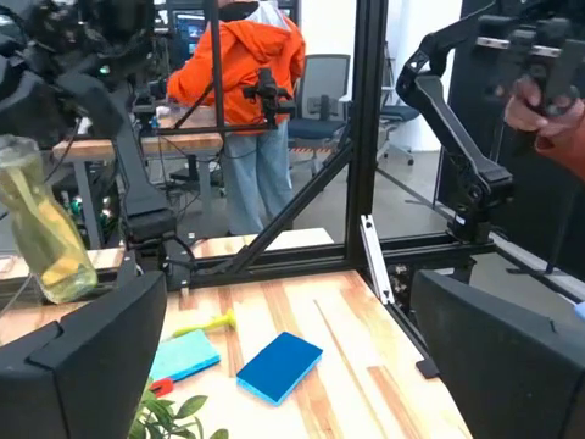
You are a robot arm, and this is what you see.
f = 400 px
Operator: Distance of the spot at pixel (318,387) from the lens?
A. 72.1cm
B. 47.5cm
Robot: B
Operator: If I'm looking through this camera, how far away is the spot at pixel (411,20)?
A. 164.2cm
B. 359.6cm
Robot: B
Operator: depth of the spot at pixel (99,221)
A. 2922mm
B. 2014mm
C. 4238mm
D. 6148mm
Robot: B
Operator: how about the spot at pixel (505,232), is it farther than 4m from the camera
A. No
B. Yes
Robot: A
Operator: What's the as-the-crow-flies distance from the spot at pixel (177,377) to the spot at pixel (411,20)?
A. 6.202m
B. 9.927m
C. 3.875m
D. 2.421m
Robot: C
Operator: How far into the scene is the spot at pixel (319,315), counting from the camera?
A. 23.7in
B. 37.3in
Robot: A
